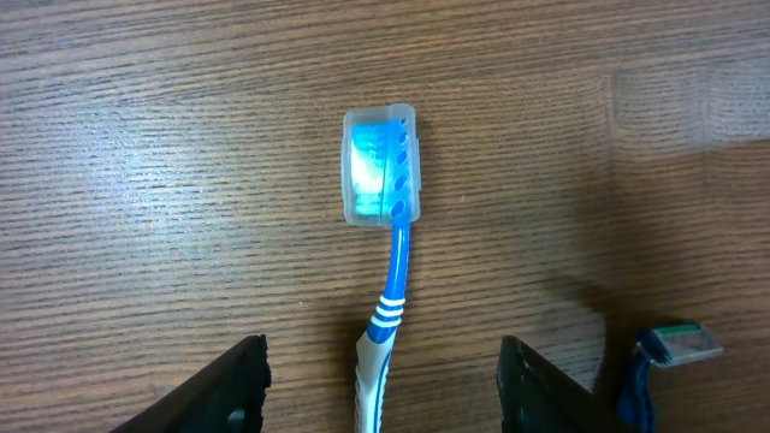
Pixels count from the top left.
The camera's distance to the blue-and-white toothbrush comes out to 4.8 inches.
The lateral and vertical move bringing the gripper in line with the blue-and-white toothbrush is 0.0 inches left and 1.5 inches up.
